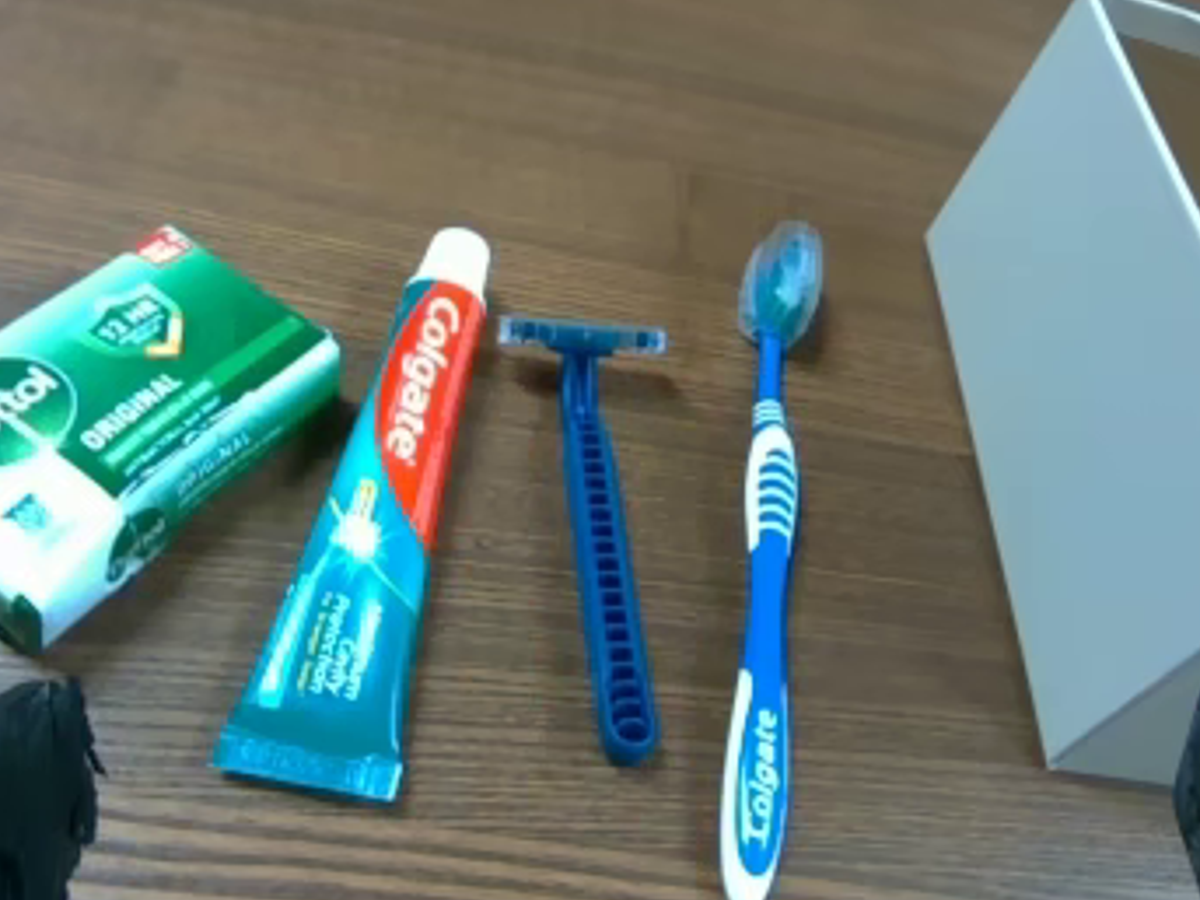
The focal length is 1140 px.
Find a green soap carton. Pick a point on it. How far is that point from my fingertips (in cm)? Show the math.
Where the fingertips would meet: at (631, 738), depth ≈ 9.5 cm
Green soap carton: at (22, 471), depth ≈ 21.4 cm
Forward = object depth - fingertip depth = 21.4 - 9.5 = 11.9 cm
Right of the fingertips ≈ -11.6 cm
Down from the fingertips ≈ -0.8 cm
Straight-line distance = √(forward² + right² + down²) = √(11.9² + (-11.6)² + (-0.8)²) = 16.6 cm
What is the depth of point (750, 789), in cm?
23.0
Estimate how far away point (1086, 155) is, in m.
0.296
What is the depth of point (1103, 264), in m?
0.280
